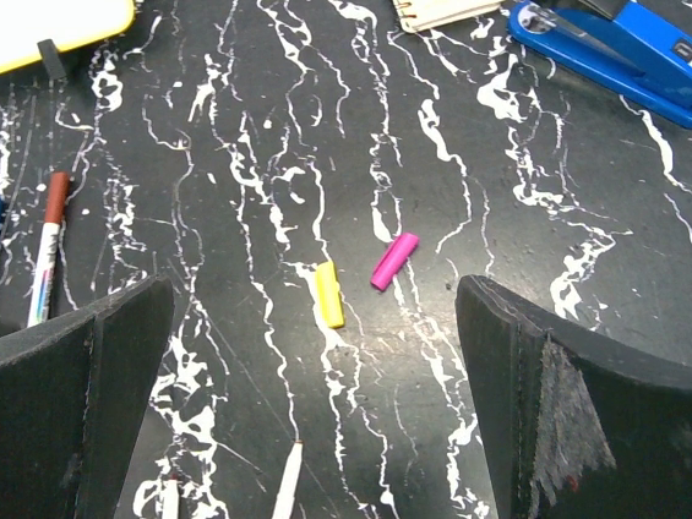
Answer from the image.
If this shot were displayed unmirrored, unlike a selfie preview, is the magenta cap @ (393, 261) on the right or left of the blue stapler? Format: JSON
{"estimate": "left"}
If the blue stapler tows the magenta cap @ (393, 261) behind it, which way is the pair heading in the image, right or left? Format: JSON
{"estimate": "right"}
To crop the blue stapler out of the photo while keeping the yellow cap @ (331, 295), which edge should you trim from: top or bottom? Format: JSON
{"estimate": "top"}
